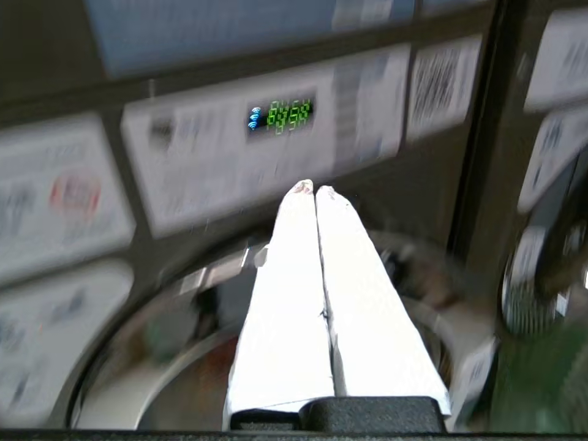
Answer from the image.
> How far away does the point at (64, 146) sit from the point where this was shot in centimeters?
29.0 cm.
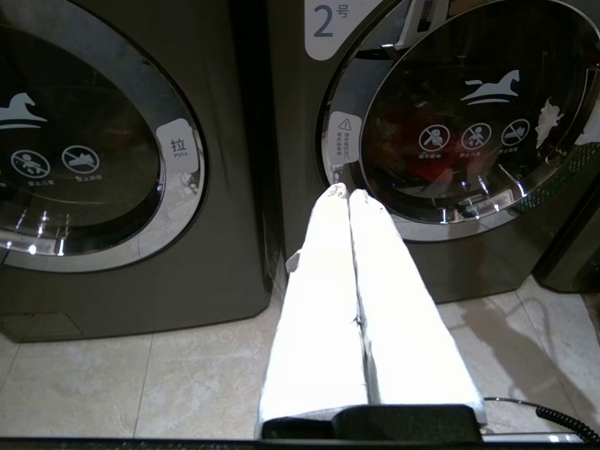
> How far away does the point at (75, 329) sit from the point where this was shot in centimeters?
101.3 cm.
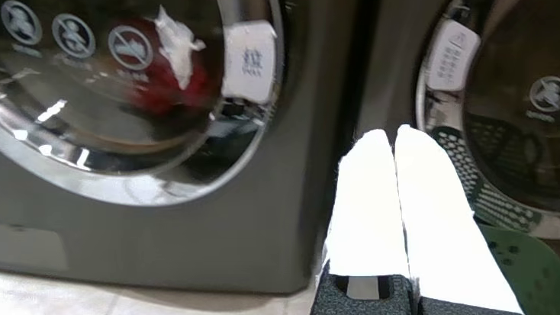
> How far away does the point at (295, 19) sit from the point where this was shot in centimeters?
69.3 cm.
